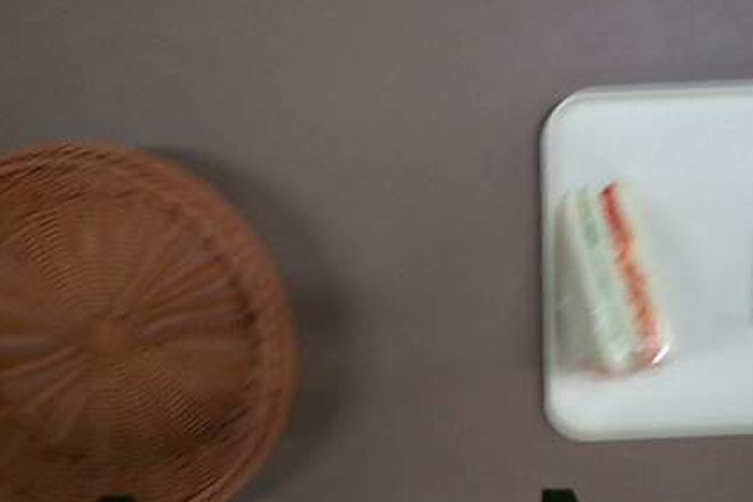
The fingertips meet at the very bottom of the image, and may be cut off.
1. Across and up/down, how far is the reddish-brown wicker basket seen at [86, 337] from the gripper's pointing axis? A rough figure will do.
left by 10 inches; down by 2 inches
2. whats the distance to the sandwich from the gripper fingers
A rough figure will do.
14 inches
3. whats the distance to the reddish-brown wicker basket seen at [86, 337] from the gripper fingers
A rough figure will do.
18 inches
